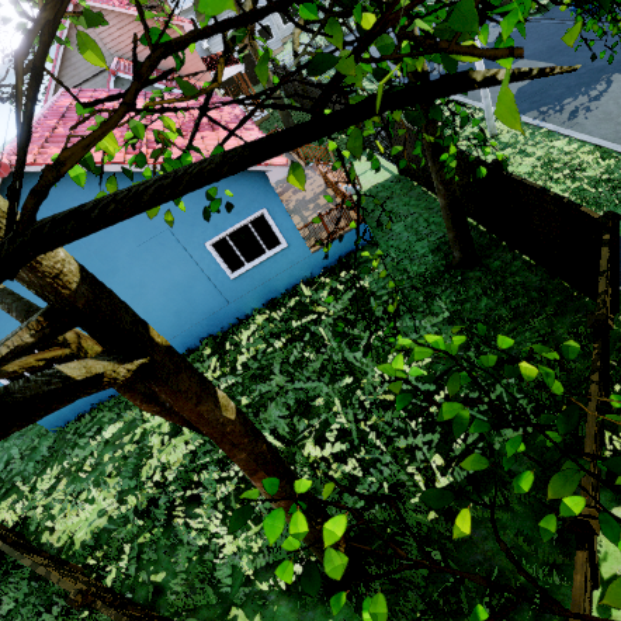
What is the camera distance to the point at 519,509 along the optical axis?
7.48 meters

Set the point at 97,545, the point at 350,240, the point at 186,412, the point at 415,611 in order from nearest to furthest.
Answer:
1. the point at 186,412
2. the point at 415,611
3. the point at 97,545
4. the point at 350,240

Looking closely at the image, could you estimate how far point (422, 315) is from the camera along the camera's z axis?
11.3 m

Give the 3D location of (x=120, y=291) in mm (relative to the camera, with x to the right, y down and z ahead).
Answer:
(-5288, -527, 13198)

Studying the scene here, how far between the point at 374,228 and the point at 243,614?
1130 cm

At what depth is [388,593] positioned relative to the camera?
755 cm

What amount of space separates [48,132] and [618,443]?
590 inches

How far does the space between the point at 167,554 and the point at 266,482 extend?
32.1 feet

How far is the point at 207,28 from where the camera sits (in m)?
1.40

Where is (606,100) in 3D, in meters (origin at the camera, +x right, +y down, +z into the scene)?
(10.19, -7.22, 14.66)

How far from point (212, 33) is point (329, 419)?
32.3ft

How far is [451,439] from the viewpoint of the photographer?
8.97 meters

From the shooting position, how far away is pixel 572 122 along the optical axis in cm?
1465

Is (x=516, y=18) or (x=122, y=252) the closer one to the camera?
(x=516, y=18)

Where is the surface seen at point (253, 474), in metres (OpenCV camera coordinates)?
(-0.65, 1.95, 5.41)

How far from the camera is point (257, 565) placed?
8.72 meters

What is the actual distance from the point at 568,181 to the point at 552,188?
0.44 m

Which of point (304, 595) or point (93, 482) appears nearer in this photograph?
point (304, 595)

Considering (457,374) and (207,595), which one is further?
(207,595)

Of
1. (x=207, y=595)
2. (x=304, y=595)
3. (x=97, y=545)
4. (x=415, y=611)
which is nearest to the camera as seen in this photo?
(x=415, y=611)

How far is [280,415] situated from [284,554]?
3317mm

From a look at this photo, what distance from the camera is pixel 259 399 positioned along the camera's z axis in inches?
482

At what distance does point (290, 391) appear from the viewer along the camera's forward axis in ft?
37.7
